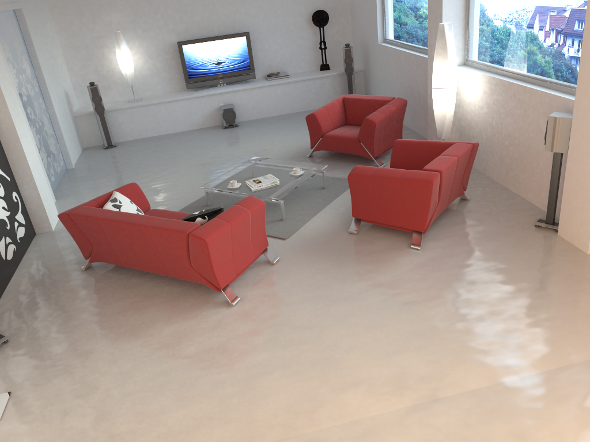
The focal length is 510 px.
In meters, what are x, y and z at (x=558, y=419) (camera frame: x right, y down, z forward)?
(1.54, 1.16, 2.99)

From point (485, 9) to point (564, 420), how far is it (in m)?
4.63

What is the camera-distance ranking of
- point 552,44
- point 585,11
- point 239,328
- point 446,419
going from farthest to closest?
point 552,44 > point 585,11 > point 239,328 > point 446,419

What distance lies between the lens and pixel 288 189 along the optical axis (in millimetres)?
5829

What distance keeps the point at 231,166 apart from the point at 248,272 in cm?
313

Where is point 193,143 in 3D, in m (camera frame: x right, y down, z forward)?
(-1.78, -1.36, 8.96)

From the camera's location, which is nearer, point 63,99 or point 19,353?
point 19,353

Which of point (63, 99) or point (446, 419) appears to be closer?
point (446, 419)

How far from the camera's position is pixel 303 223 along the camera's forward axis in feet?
18.6

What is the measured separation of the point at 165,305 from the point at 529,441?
3.01m

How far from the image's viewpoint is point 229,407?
337cm

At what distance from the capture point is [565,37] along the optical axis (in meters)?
4.70

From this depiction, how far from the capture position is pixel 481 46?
6075 millimetres

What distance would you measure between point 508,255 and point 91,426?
366cm

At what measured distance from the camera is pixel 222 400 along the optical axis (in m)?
3.43

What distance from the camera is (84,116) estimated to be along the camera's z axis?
929 centimetres

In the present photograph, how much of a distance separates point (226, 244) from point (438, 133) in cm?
344

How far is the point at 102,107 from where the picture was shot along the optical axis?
8.99m

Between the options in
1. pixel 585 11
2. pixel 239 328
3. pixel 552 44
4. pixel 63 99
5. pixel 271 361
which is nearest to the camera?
pixel 271 361

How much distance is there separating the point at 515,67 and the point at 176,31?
6.43 metres

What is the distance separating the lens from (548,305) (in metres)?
3.92

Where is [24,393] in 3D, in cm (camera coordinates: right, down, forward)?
(-196, 126, 371)

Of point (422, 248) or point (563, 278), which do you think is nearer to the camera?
point (563, 278)
